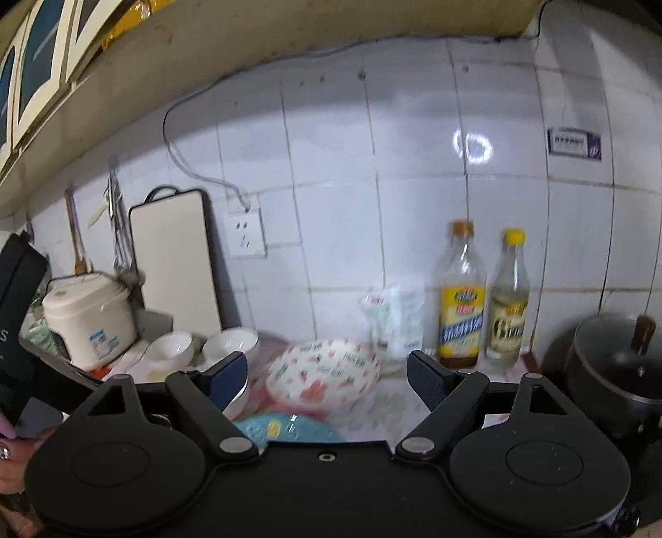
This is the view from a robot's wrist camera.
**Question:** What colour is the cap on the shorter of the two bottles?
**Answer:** Bright yellow

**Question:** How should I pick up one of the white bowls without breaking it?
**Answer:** Gently, gripping it by the rim

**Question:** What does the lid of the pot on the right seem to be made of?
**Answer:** The lid looks like it's made of glass, with a metal rim.

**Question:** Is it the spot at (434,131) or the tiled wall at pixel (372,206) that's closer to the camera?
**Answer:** spot at (434,131)

